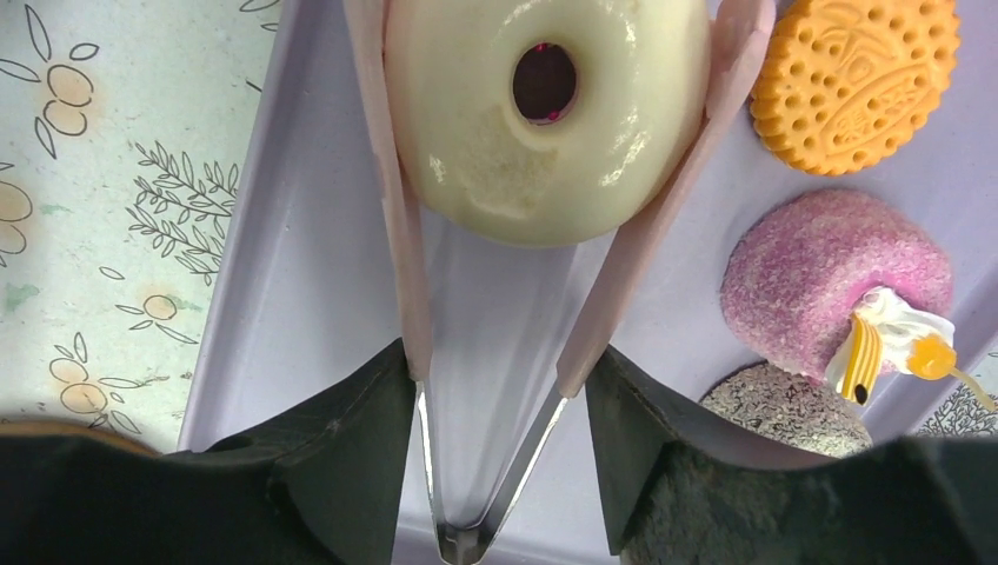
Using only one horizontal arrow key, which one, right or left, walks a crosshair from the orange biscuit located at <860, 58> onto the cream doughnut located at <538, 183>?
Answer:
left
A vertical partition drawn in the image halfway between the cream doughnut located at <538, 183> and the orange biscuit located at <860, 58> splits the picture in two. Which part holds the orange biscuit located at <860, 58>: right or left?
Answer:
right
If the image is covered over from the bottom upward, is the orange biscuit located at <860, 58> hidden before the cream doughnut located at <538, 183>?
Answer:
no
